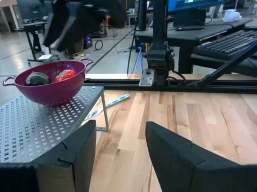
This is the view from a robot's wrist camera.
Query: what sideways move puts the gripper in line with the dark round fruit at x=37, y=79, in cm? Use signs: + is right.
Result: -15.1
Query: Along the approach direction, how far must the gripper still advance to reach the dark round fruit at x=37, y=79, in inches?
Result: 9.8
